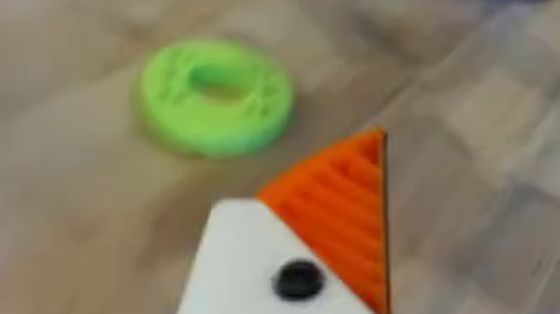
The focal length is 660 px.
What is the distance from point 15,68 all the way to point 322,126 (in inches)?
7.21

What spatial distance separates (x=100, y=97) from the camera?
1.333 feet

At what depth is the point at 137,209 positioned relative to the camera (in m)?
0.35

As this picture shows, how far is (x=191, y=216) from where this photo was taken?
0.35m

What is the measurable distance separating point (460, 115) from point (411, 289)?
0.16 meters

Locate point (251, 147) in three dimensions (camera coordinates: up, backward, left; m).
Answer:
(0.005, -0.389, 0.015)

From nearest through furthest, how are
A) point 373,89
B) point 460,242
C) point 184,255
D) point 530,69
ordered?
point 184,255 → point 460,242 → point 373,89 → point 530,69

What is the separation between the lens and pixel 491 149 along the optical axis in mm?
433

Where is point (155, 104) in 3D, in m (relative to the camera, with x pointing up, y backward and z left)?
(0.030, -0.383, 0.068)

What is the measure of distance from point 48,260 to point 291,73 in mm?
201

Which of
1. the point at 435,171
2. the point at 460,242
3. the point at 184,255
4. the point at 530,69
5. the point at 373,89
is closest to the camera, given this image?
the point at 184,255

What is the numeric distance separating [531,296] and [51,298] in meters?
0.24

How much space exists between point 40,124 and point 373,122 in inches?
7.70

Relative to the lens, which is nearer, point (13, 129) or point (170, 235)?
point (170, 235)

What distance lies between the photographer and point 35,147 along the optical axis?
37.0 centimetres

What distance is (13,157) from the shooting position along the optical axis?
36.3cm

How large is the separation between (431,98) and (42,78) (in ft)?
0.82

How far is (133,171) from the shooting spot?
0.37 meters

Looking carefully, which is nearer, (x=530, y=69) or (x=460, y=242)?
(x=460, y=242)

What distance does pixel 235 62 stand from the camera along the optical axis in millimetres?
420

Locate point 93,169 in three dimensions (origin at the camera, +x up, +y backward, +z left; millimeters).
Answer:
(-6, -365, 95)

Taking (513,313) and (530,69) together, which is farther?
(530,69)

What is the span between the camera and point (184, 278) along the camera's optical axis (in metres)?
0.33
